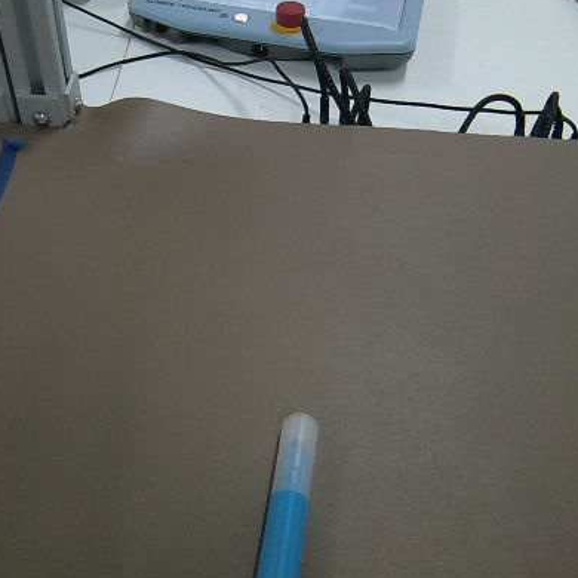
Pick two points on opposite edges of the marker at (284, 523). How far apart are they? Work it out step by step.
Physical span ≈ 1.6 cm
Opposite edges: (265, 520), (306, 527)
Apparent span = √((306 − 265)² + (527 − 520)²) = 42 px
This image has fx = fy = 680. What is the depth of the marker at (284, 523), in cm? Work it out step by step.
Distance from the camera = focal length × physical span ÷ apparent span = 680 × 1.6 ÷ 42 = 25.9 cm
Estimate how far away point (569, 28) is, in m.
0.77
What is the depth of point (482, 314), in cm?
35.3
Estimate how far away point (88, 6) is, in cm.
75.5
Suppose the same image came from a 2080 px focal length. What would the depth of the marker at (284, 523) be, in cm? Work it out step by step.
Distance from the camera = focal length × physical span ÷ apparent span = 2080 × 1.6 ÷ 42 = 79.2 cm
